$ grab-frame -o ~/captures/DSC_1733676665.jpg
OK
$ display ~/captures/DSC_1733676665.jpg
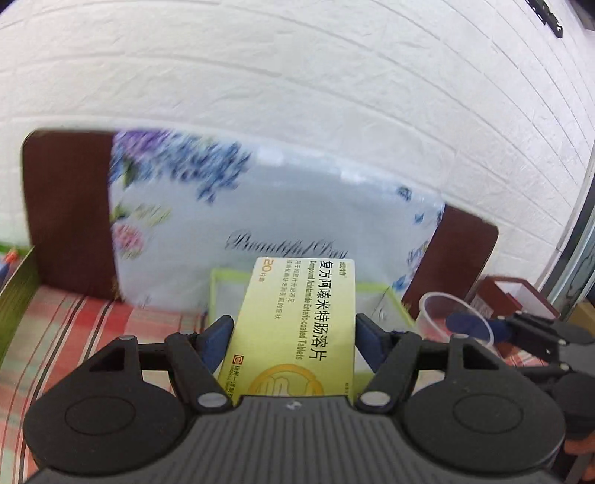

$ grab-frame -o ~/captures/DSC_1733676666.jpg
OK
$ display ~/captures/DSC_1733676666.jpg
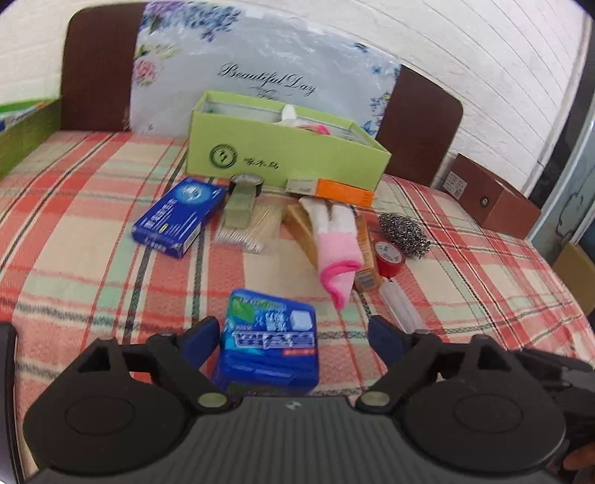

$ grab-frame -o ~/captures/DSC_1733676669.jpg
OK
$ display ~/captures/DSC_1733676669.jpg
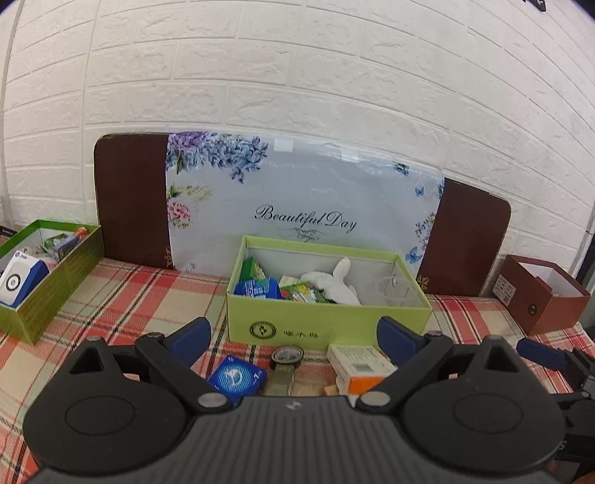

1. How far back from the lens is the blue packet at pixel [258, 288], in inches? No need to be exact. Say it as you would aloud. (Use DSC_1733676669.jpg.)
Fourteen inches.
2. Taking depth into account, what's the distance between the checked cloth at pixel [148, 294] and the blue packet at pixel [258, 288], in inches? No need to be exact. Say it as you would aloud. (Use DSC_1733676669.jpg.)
Eight inches.
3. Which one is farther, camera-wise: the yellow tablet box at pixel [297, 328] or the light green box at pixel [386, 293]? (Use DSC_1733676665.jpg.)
The light green box.
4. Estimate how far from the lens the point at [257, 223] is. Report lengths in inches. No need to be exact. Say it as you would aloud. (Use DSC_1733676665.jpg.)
Fourteen inches.
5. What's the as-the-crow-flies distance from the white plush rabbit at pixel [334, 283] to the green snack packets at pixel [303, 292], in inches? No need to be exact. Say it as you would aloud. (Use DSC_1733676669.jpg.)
Two inches.
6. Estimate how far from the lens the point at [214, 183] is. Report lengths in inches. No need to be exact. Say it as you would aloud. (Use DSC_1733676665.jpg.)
Twelve inches.
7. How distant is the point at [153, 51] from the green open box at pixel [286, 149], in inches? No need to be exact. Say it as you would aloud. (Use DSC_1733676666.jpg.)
Twelve inches.
